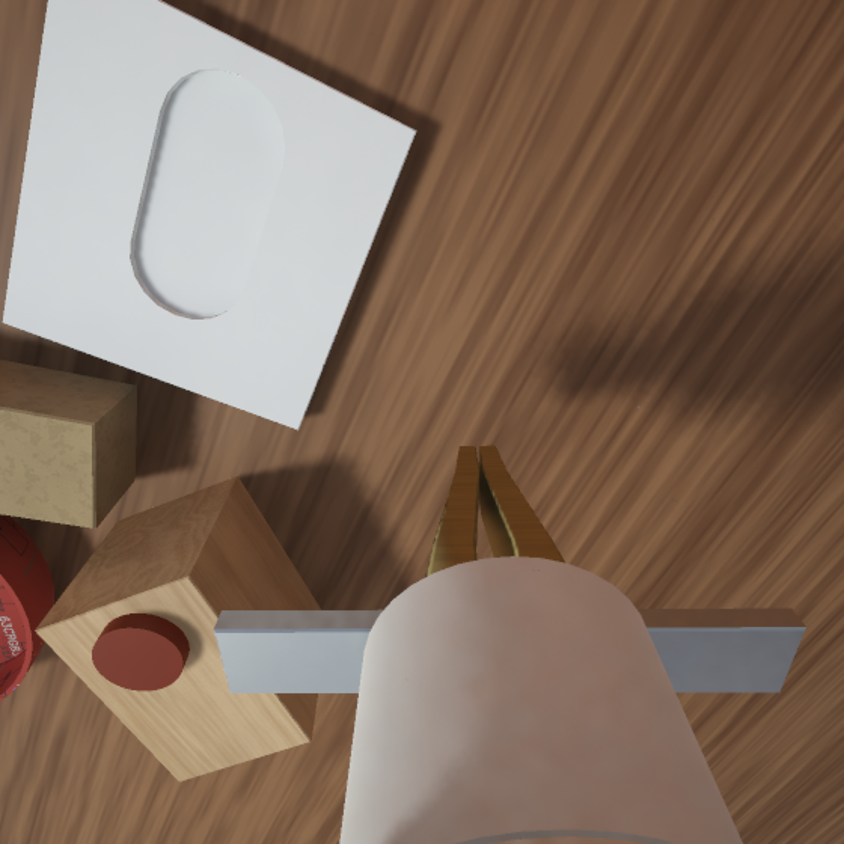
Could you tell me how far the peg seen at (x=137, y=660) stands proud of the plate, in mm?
7
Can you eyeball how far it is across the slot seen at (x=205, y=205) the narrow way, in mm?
40
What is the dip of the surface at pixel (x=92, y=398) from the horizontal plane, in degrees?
90
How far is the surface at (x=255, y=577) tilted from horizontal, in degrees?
90
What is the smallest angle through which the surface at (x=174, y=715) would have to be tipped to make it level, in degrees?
0
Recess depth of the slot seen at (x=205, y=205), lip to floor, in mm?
4
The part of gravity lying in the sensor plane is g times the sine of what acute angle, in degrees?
26
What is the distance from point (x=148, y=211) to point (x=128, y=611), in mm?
138
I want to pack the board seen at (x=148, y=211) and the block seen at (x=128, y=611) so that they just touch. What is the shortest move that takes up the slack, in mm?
38
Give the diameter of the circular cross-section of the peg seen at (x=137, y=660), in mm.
31
